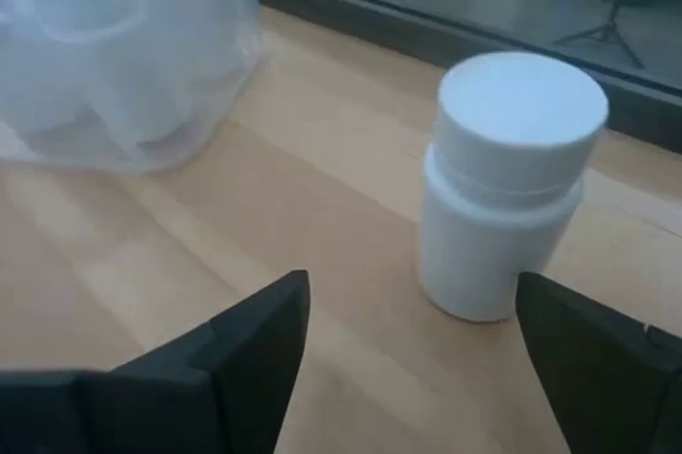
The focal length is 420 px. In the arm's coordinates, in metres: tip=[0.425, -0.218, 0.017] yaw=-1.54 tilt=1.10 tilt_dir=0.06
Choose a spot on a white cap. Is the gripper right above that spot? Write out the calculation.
White cap: at (523, 105)
Where the gripper would land: (417, 346)
Gap right in the picture ~ 0.024 m
Gap up in the picture ~ 0.016 m
Picture right, in the arm's axes = (cos(yaw), sin(yaw)) = (cos(-1.54), sin(-1.54)) = (0.031, -1.000)
Picture up, in the arm's axes = (-sin(yaw), cos(yaw)) = (1.000, 0.031)
Move = gap right * picture right + gap up * picture up = 0.024 * (0.031, -1.000) + 0.016 * (1.000, 0.031) = (0.017, -0.024) m
Target = tip + move = (0.425, -0.218) + (0.017, -0.024) = (0.442, -0.242) m
Distance to move = sqrt(0.017**2 + (-0.024)**2) = 0.029 m
Lined up (within 0.02 m)? 0.029 >= 0.02, so no
